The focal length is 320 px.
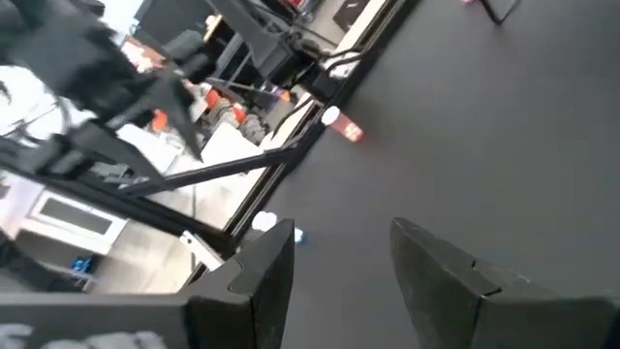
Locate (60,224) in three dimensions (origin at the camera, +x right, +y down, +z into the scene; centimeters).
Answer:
(-382.9, 73.6, 472.8)

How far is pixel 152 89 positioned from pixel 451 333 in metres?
0.301

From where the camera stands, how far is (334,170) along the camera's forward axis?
1.578 feet

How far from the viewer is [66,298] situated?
0.035m

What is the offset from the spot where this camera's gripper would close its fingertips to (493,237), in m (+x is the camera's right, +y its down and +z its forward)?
(0.140, 0.032, 0.147)

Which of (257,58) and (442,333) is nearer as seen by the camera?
(442,333)

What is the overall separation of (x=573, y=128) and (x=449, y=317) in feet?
0.866

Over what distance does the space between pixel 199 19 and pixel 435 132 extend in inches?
160.99

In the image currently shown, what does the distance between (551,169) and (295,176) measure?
0.386 m

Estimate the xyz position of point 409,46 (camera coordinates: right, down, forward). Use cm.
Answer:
(15.2, -20.2, 48.5)

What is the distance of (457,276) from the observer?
65 mm

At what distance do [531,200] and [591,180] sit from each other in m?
0.039

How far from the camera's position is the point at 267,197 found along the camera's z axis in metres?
0.598

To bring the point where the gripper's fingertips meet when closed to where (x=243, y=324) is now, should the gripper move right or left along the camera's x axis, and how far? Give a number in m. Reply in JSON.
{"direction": "left", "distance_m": 0.022}

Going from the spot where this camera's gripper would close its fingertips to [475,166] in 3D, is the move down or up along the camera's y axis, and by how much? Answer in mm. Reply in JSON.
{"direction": "up", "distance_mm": 28}

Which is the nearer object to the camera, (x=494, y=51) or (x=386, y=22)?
(x=494, y=51)

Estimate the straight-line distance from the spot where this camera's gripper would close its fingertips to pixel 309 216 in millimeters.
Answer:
366

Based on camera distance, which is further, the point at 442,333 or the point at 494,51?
the point at 494,51

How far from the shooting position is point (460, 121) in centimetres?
33.9

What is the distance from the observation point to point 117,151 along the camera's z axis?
278mm

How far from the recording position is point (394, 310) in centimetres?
29.2

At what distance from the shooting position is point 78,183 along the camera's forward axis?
47.6 centimetres

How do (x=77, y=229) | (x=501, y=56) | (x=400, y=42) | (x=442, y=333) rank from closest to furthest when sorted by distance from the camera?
(x=442, y=333)
(x=501, y=56)
(x=400, y=42)
(x=77, y=229)

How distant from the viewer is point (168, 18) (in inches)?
143.15

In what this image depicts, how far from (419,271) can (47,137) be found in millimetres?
317

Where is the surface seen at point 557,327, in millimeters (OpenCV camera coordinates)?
(33, 20, 41)

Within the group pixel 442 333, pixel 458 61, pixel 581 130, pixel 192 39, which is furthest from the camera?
pixel 458 61
